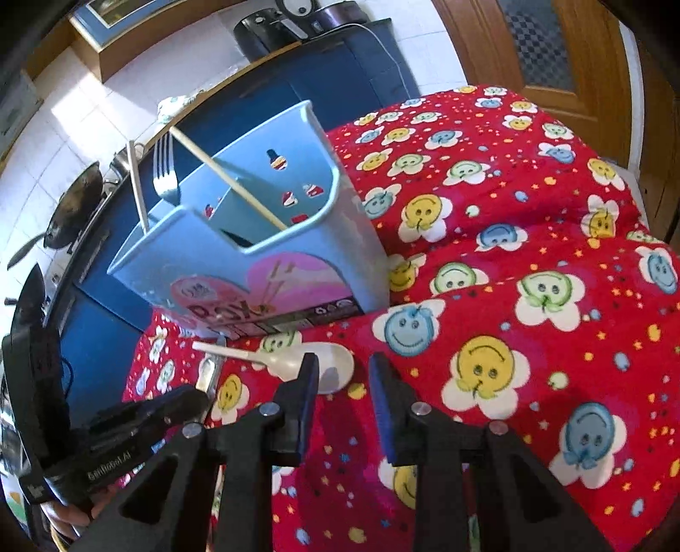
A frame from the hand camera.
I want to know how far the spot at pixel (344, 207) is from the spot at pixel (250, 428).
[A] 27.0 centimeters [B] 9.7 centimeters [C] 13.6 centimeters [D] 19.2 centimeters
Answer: B
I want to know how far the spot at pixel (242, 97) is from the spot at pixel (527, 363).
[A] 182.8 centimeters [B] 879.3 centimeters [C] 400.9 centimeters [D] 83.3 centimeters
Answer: D
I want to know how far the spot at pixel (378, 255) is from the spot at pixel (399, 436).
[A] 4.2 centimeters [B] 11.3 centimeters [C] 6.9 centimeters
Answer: B
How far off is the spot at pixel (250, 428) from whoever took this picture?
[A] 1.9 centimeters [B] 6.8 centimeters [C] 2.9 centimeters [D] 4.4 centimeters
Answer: B
